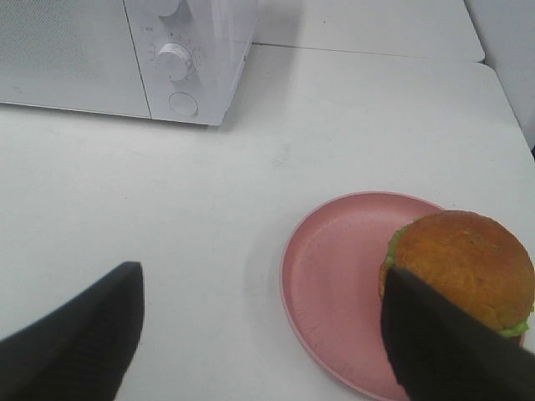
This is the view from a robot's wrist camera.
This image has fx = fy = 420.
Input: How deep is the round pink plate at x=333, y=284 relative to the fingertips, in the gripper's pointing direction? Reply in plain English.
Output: The round pink plate at x=333, y=284: 224 millimeters.
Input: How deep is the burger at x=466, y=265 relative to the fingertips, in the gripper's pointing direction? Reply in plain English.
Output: The burger at x=466, y=265: 154 millimeters.
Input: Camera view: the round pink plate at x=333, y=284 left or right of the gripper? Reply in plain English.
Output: For the round pink plate at x=333, y=284, it's right.
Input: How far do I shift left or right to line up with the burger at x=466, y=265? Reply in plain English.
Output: Estimate: 143 millimeters to the right.
